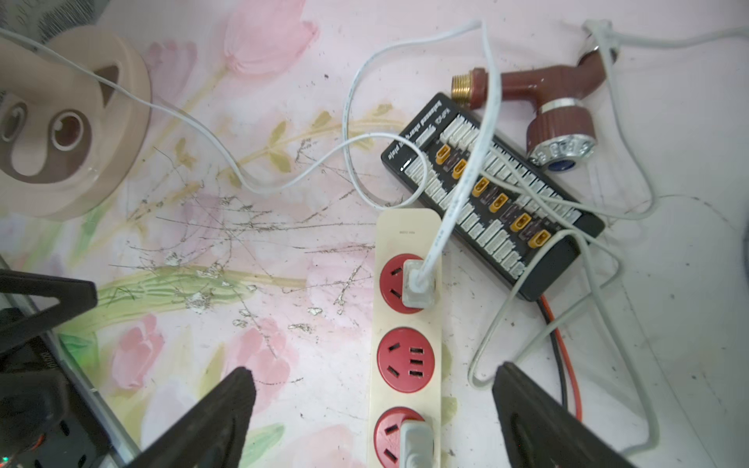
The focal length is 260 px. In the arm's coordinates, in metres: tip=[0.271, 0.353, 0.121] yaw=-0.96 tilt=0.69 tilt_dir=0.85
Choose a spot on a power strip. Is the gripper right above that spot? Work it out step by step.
Power strip: pixel (407, 332)
Spot straight below the gripper: (395, 338)
Gap right in the image ≈ 0.008 m
Gap up in the image ≈ 0.004 m
Image right, in the arm's axes = (cos(yaw), sin(yaw)) = (cos(-0.96), sin(-0.96)) = (0.574, -0.819)
Image up, in the arm's axes = (-sin(yaw), cos(yaw)) = (0.819, 0.574)
Move = gap right · image right + gap up · image up = 0.008 · (0.574, -0.819) + 0.004 · (0.819, 0.574) = (0.008, -0.004) m
Goal = tip + move = (0.271, 0.353) + (0.008, -0.004) = (0.279, 0.349) m
Length of the move = √(0.008² + (-0.004)²) = 0.009 m
Lined up (within 0.02 m)? 0.009 < 0.02, so yes
